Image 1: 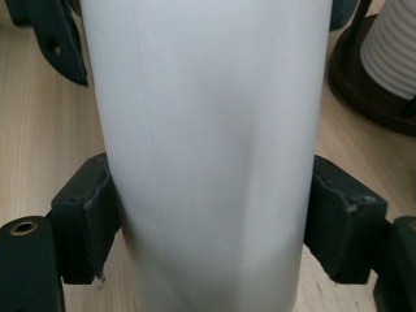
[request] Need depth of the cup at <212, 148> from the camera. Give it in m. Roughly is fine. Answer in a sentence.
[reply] The depth is 0.06 meters.
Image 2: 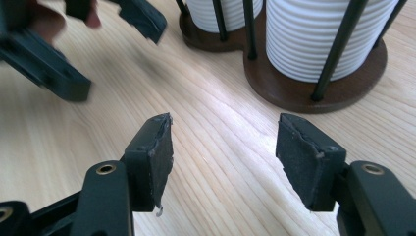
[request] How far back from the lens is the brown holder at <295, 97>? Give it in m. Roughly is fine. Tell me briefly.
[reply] Approximately 0.16 meters.
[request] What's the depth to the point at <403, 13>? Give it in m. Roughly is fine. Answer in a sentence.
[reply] The point at <403, 13> sits about 0.19 meters away.
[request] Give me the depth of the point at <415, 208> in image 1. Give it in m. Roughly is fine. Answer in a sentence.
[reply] Its depth is about 0.16 meters.
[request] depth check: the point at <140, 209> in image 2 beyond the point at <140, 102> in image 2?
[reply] No.
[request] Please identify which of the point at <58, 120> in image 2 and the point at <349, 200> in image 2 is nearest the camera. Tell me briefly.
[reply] Looks like the point at <349, 200> in image 2.
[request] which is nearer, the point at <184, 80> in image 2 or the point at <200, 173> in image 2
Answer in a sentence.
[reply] That's the point at <200, 173> in image 2.
